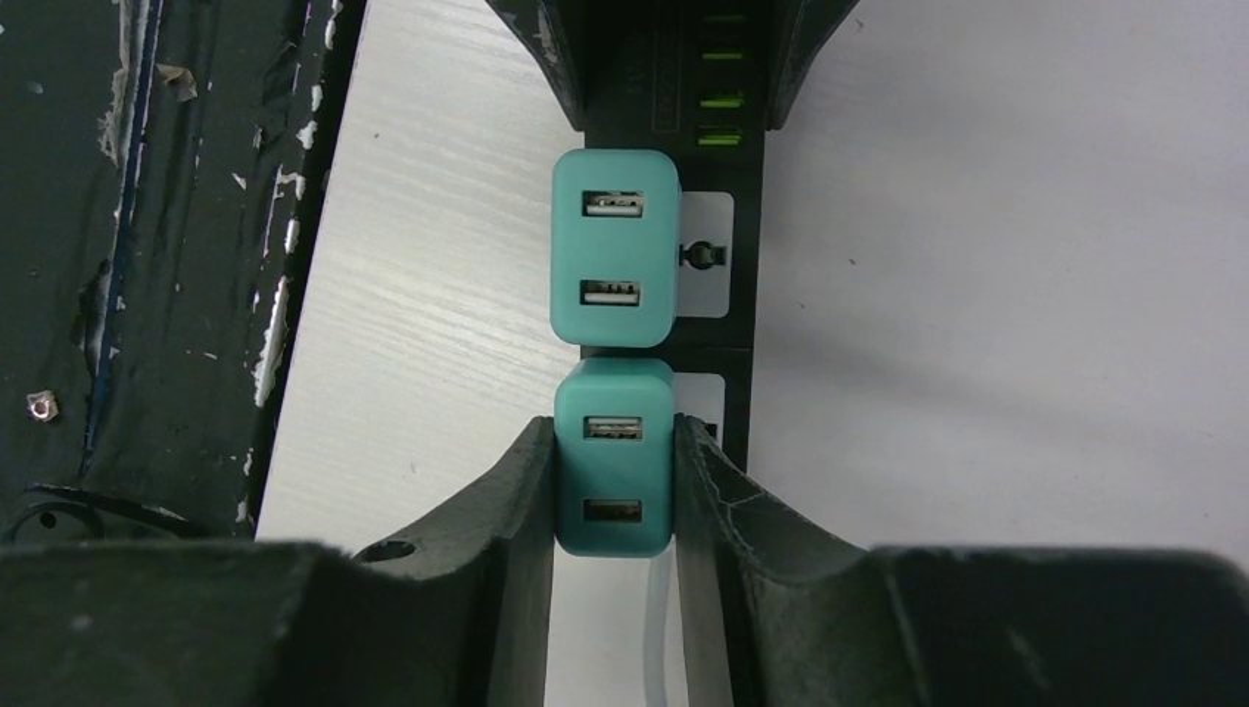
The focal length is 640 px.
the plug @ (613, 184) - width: 1.0in.
